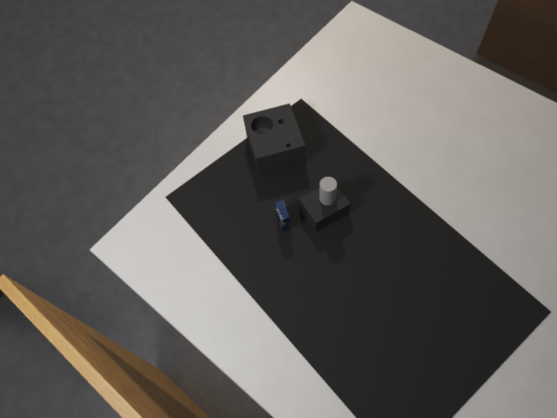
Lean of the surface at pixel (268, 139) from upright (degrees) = 90
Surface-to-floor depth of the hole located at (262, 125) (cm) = 1.9
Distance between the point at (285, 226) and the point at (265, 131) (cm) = 22.8
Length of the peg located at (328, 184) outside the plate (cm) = 5.7
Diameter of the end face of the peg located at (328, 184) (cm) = 3.3
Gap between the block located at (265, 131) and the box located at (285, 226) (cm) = 10.5
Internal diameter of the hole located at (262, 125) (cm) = 4.9
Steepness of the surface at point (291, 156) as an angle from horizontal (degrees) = 90
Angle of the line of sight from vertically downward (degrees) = 28
